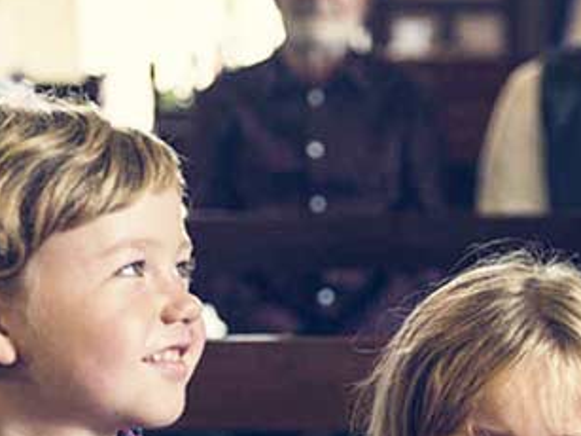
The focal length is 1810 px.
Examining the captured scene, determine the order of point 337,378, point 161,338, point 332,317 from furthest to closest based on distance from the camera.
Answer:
point 332,317, point 337,378, point 161,338

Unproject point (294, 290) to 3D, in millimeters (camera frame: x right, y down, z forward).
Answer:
(8, 154, 3832)

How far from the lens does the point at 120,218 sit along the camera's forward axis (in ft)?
4.85

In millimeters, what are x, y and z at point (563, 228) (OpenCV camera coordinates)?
(475, 18, 3142)

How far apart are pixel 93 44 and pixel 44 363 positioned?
33.6ft

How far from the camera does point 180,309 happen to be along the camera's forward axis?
1.44 metres

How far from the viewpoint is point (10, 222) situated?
147 cm

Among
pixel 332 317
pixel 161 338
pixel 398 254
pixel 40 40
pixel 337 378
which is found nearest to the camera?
pixel 161 338

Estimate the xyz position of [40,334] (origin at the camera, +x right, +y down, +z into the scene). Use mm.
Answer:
(-198, 93, 1456)

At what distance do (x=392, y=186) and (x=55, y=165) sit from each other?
2583 mm

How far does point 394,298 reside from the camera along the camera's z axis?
3661mm

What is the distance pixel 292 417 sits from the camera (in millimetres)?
2265

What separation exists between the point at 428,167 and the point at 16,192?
259 centimetres

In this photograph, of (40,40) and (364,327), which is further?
(40,40)

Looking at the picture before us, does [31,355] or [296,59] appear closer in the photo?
[31,355]

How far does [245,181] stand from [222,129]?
0.13m

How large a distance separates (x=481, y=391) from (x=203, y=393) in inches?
32.6

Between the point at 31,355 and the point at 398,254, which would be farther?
the point at 398,254

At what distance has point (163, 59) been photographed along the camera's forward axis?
11522 millimetres

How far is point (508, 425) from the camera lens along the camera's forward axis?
1.49 metres

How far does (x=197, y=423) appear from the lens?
2.33 meters

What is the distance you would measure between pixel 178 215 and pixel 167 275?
2.4 inches

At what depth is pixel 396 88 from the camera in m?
4.09
